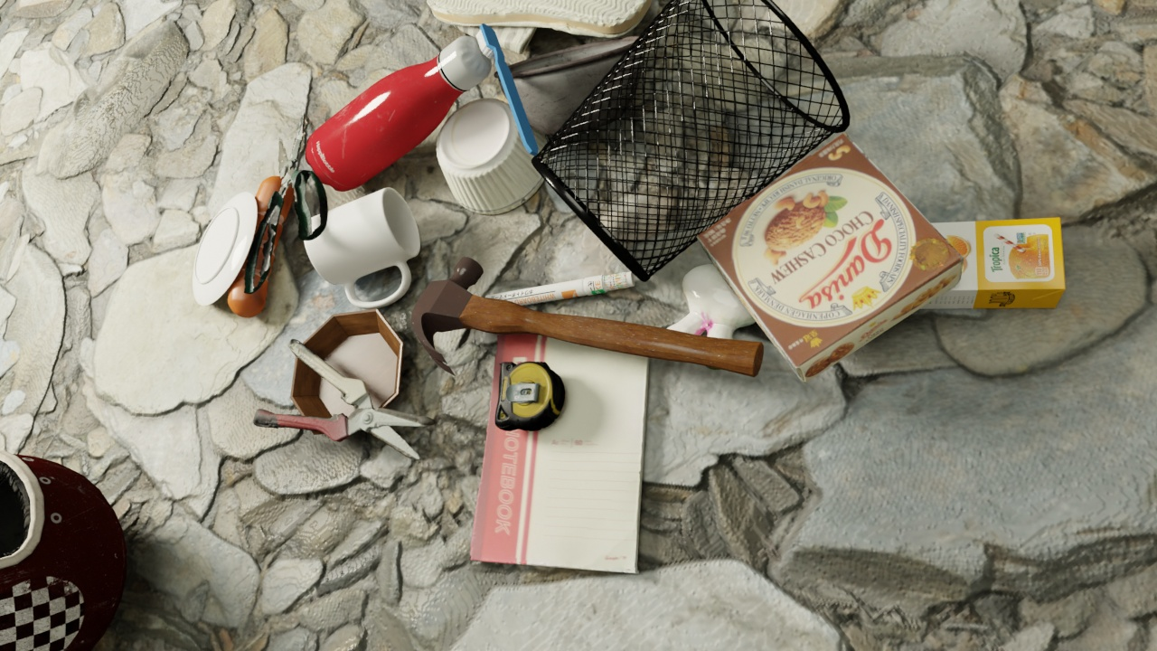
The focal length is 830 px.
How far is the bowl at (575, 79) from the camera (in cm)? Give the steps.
Edge pixels: (513, 78), (637, 37)
Real size across the view: about 12.5 cm
Size in the image = sqrt((637 - 513)^2 + (78 - 37)^2) = 131 px
Distance = focal length * real size / size in the image = 830 * 12.5 / 131 = 79.2 cm
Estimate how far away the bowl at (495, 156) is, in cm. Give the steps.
Edge pixels: (463, 104), (511, 210)
Real size across the view: about 11.7 cm
Size in the image = sqrt((511 - 463)^2 + (210 - 104)^2) = 116 px
Distance = focal length * real size / size in the image = 830 * 11.7 / 116 = 83.7 cm
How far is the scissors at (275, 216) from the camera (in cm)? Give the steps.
Edge pixels: (307, 136), (244, 290)
Real size across the view: about 16.8 cm
Size in the image = sqrt((307 - 244)^2 + (290 - 136)^2) = 166 px
Distance = focal length * real size / size in the image = 830 * 16.8 / 166 = 84.0 cm
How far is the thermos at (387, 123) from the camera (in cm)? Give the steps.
Edge pixels: (313, 172), (487, 46)
Real size across the view: about 21.5 cm
Size in the image = sqrt((487 - 313)^2 + (172 - 46)^2) = 215 px
Distance = focal length * real size / size in the image = 830 * 21.5 / 215 = 83.0 cm
